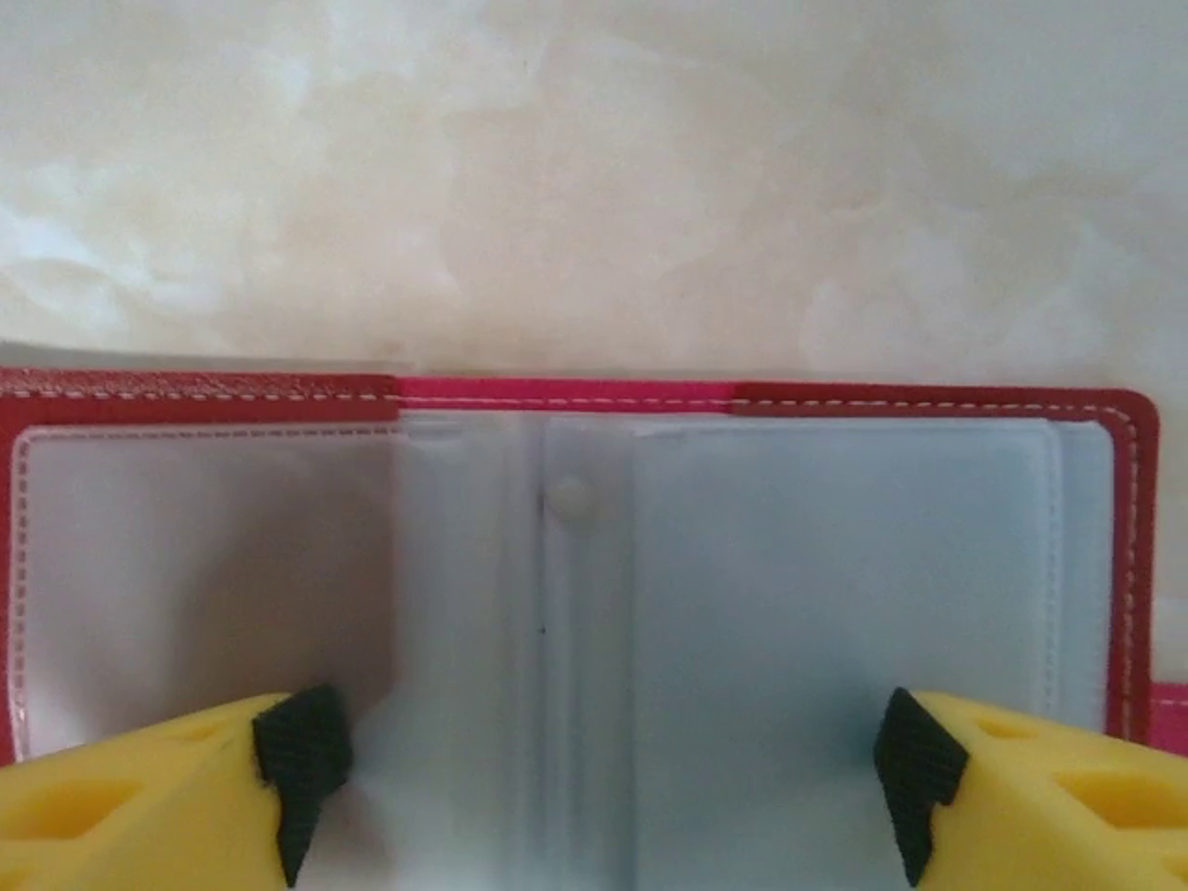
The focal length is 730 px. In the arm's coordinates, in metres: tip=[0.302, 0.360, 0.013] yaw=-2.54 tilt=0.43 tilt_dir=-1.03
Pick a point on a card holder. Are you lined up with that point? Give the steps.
Card holder: pixel (617, 639)
Spot straight below the gripper: (599, 729)
Offset right in the image: about 0.002 m
Offset up in the image: about 0.012 m
Image right, in the arm's axes = (cos(yaw), sin(yaw)) = (cos(-2.54), sin(-2.54)) = (-0.824, -0.566)
Image up, in the arm's axes = (-sin(yaw), cos(yaw)) = (0.566, -0.824)
Move = offset right * image right + offset up * image up = 0.002 * (-0.824, -0.566) + 0.012 * (0.566, -0.824) = (0.005, -0.011) m
Goal = tip + move = (0.302, 0.360) + (0.005, -0.011) = (0.307, 0.349) m
Distance to move = sqrt(0.005^2 + (-0.011)^2) = 0.012 m
Lined up (within 0.02 m)? 0.012 < 0.02, so yes
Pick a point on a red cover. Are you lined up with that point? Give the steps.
Red cover: pixel (39, 398)
Spot straight below the gripper: (599, 729)
Offset right in the image: about -0.070 m
Offset up in the image: about 0.042 m
Image right, in the arm's axes = (cos(yaw), sin(yaw)) = (cos(-2.54), sin(-2.54)) = (-0.824, -0.566)
Image up, in the arm's axes = (-sin(yaw), cos(yaw)) = (0.566, -0.824)
Move = offset right * image right + offset up * image up = -0.070 * (-0.824, -0.566) + 0.042 * (0.566, -0.824) = (0.081, 0.005) m
Goal = tip + move = (0.302, 0.360) + (0.081, 0.005) = (0.383, 0.365) m
Distance to move = sqrt(0.081^2 + 0.005^2) = 0.081 m
Lined up (within 0.02 m)? 0.081 >= 0.02, so no
